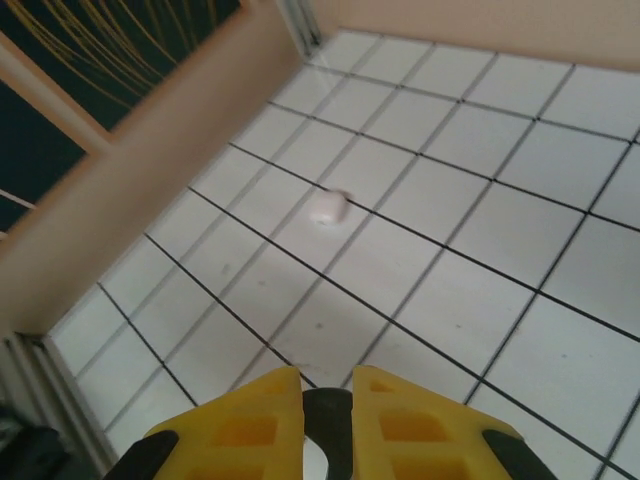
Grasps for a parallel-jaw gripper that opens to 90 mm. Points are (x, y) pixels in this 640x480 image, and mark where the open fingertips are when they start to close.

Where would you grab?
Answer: [[308, 205], [352, 211]]

